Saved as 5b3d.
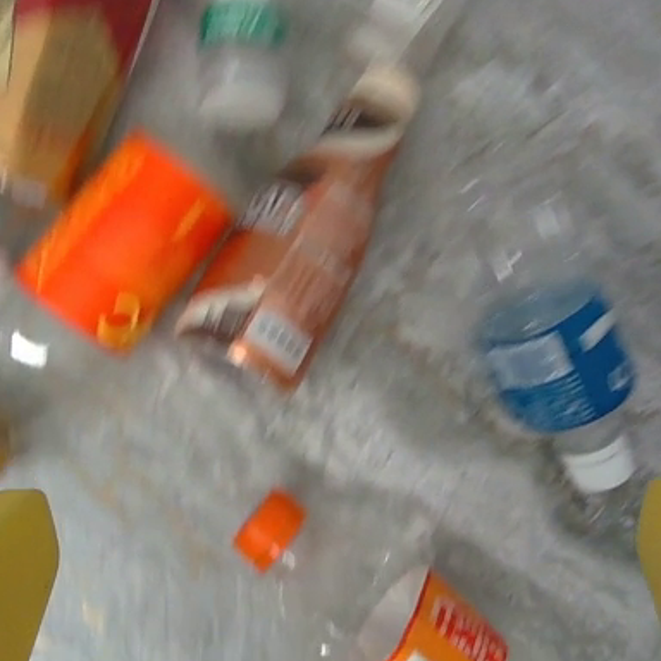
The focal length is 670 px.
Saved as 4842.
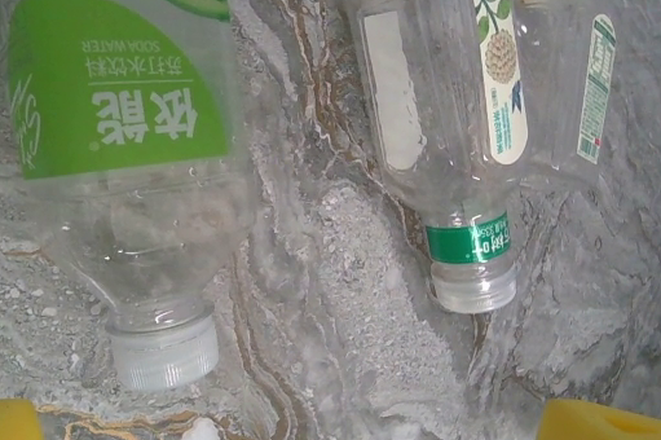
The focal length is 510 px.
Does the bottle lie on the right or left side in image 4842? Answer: Left.
